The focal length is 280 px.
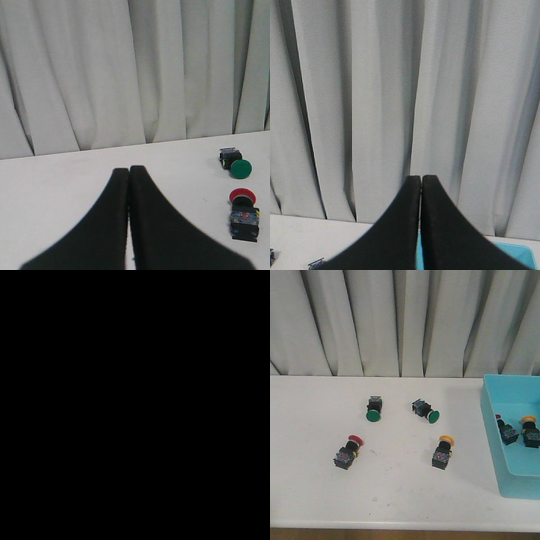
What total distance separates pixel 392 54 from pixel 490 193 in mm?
355

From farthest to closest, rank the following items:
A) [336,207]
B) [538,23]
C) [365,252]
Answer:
[336,207] → [538,23] → [365,252]

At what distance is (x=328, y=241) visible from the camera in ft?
2.183

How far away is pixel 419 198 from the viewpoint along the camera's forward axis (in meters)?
0.093

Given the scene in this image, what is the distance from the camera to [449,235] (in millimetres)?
71

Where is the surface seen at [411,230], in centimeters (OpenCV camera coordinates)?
(0.2, 2.5, 7.4)

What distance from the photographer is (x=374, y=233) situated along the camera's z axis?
0.073 metres

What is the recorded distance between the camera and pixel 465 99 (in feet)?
1.764

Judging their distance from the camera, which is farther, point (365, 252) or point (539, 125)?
point (539, 125)

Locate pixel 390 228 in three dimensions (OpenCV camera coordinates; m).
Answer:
(-0.004, 0.025, 0.075)

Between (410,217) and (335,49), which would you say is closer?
(410,217)

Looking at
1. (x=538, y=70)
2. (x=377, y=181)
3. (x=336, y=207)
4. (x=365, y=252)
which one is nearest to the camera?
(x=365, y=252)

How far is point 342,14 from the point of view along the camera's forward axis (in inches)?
19.99

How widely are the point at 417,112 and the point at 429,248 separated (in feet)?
1.520

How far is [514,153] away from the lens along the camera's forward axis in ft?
1.896

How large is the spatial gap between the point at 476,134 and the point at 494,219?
0.826 ft

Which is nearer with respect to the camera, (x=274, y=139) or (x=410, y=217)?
(x=410, y=217)

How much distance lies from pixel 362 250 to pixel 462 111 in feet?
1.656

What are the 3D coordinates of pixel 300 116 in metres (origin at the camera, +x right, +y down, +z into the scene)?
(-0.221, -0.039, 0.605)

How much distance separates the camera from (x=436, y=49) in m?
0.475

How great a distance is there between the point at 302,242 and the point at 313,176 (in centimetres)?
15.2

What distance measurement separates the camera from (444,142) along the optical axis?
57.0 centimetres
